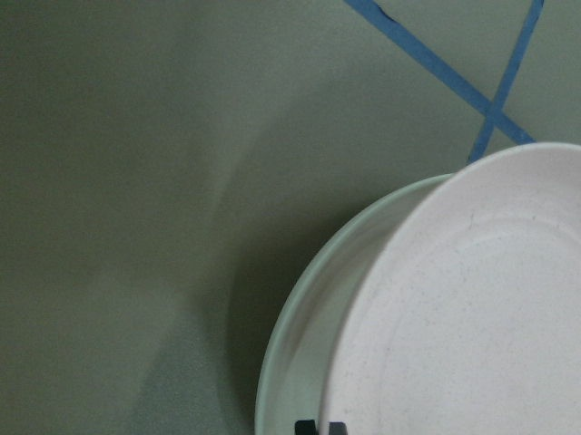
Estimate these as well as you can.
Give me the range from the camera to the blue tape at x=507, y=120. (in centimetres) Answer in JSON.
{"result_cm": 25.1}
